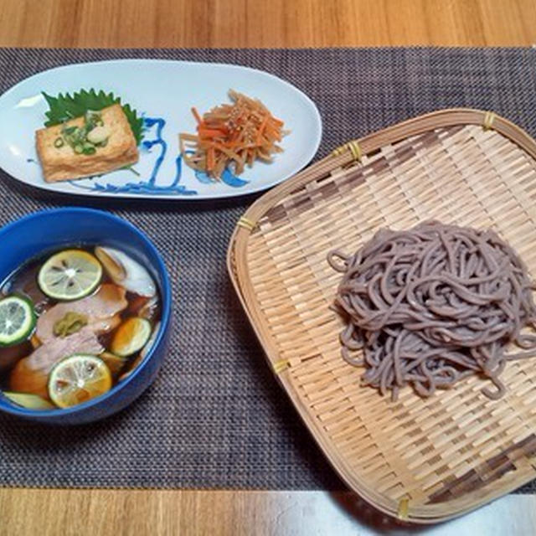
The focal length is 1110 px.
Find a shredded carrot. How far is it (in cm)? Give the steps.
Position in the image: (232, 136)
Edges: (182, 154), (280, 120)
Size in the image = √((280 − 182)² + (154 − 120)²) = 104 px
True size ≈ 7.9 cm
Depth = focal length × true size ÷ size in the image = 1110 × 7.9 ÷ 104 = 84.3 cm
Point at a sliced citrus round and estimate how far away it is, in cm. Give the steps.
Position in the image: (79, 380)
Edges: (48, 392), (109, 368)
Size in the image = √((109 − 48)² + (392 − 368)²) = 66 px
True size ≈ 4.2 cm
Depth = focal length × true size ÷ size in the image = 1110 × 4.2 ÷ 66 = 70.6 cm
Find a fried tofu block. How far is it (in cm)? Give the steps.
Position in the image: (87, 162)
Edges: (41, 161), (134, 137)
Size in the image = √((134 − 41)² + (161 − 137)²) = 96 px
True size ≈ 7.3 cm
Depth = focal length × true size ÷ size in the image = 1110 × 7.3 ÷ 96 = 84.4 cm
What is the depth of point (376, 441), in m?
0.73
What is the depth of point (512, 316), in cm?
75.7
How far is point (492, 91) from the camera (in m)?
0.89
